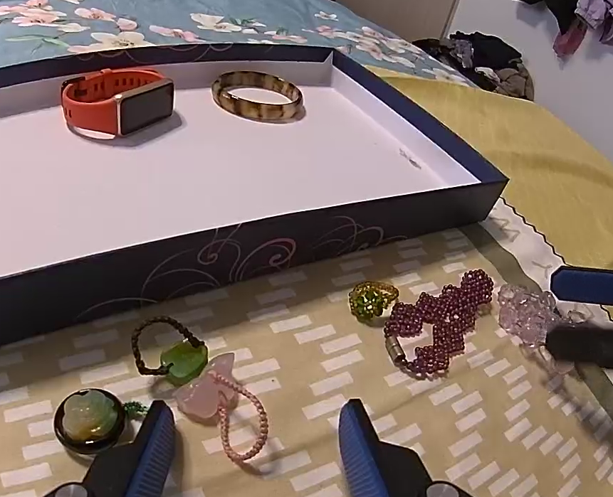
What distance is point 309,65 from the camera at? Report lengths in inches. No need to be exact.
Around 13 in.

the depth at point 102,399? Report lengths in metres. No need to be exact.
Point 102,399 sits about 0.11 m away.

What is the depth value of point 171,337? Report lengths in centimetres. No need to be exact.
Roughly 14 cm from the viewpoint.

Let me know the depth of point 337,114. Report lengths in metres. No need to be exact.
0.30 m.

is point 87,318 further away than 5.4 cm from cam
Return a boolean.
true

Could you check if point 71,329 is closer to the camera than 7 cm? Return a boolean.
false

